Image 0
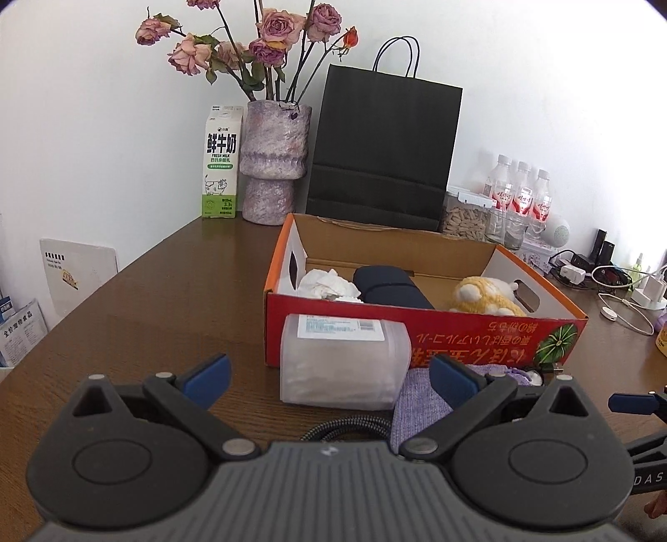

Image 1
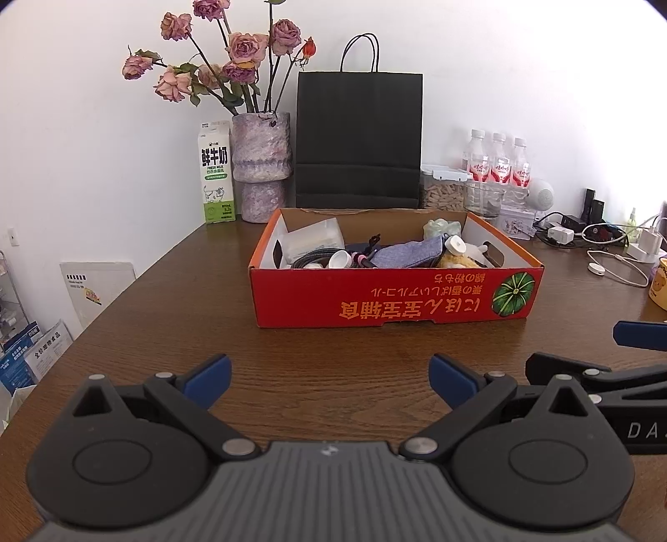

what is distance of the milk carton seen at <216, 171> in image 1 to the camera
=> approximately 25.0 in
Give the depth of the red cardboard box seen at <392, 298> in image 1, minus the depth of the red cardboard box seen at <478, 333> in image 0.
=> 2.6 in
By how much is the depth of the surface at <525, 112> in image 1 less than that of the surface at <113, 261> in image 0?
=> 6.9 in
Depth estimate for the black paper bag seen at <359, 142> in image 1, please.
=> approximately 23.0 in
